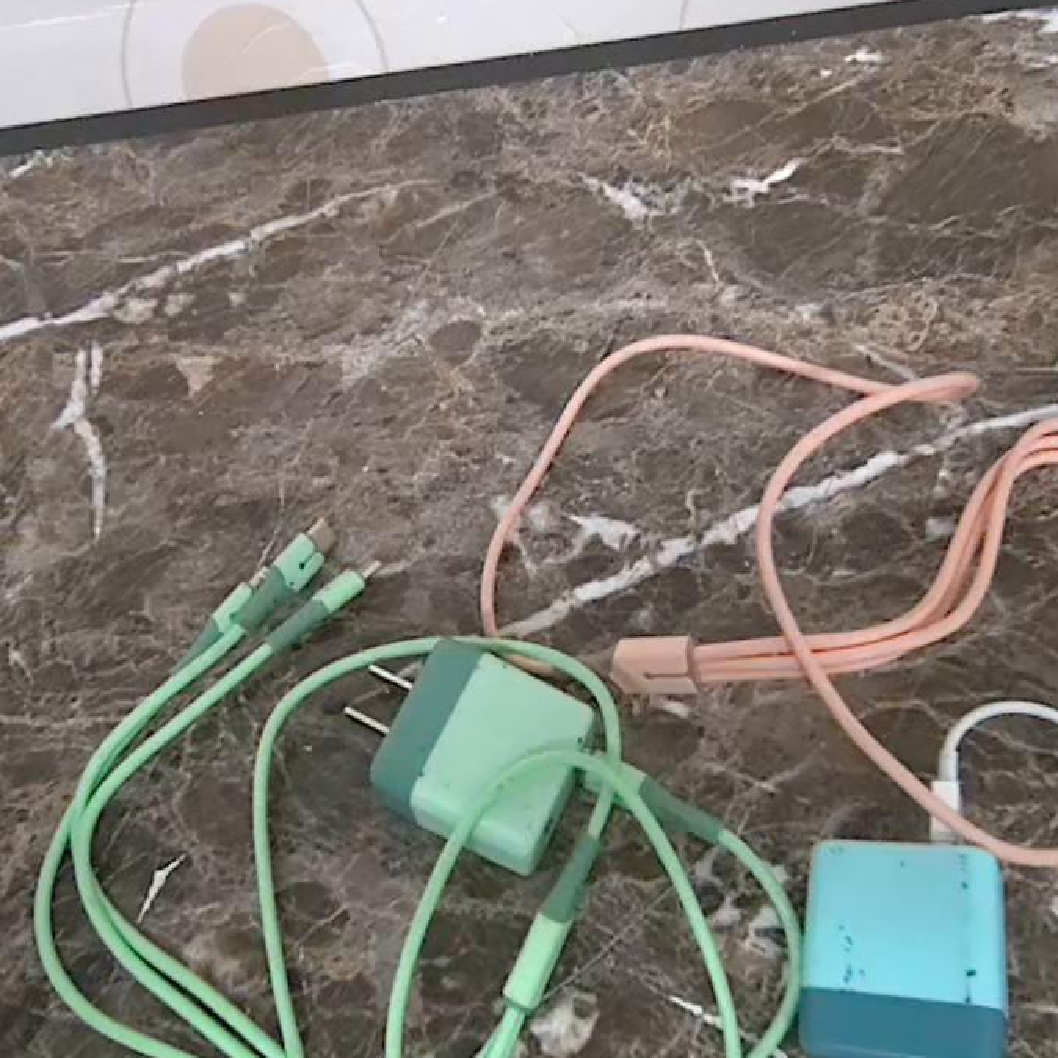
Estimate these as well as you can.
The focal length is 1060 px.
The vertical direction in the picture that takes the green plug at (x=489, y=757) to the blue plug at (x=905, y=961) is down.
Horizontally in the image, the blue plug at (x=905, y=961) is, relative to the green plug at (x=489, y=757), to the right.
